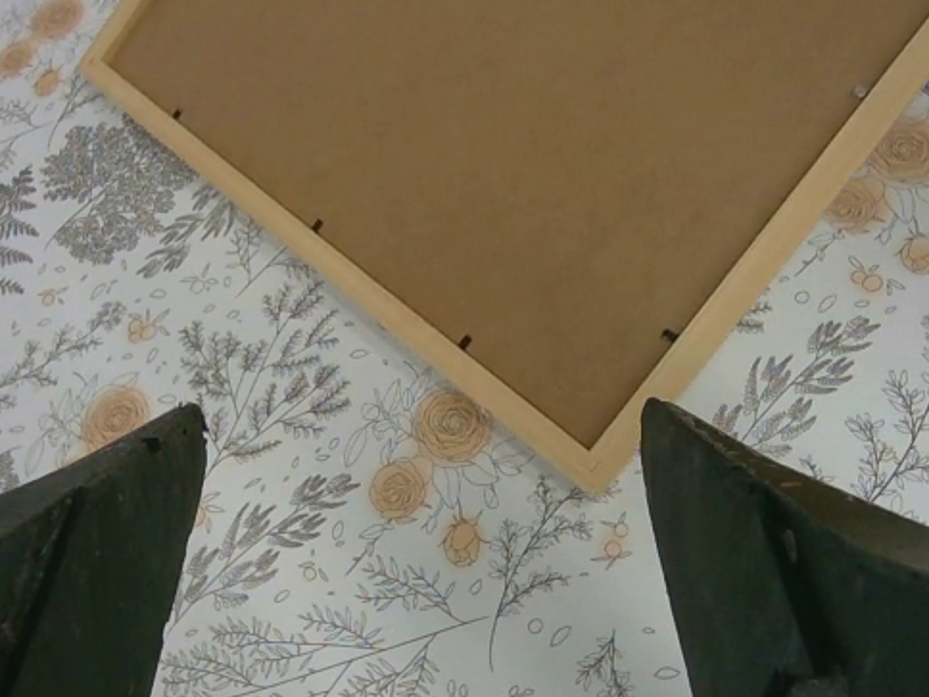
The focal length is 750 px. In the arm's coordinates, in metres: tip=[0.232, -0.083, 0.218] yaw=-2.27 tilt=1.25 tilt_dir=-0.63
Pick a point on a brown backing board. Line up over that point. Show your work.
Brown backing board: pixel (540, 91)
Spot straight below the gripper: (521, 538)
Gap right in the image ≈ 0.023 m
Gap up in the image ≈ 0.212 m
Image right, in the arm's axes = (cos(yaw), sin(yaw)) = (cos(-2.27), sin(-2.27)) = (-0.644, -0.765)
Image up, in the arm's axes = (-sin(yaw), cos(yaw)) = (0.765, -0.644)
Move = gap right · image right + gap up · image up = 0.023 · (-0.644, -0.765) + 0.212 · (0.765, -0.644) = (0.147, -0.154) m
Goal = tip + move = (0.232, -0.083) + (0.147, -0.154) = (0.379, -0.237) m
Length of the move = √(0.147² + (-0.154)²) = 0.213 m
Lined up already (within 0.02 m)? 0.213 ≥ 0.02, so no
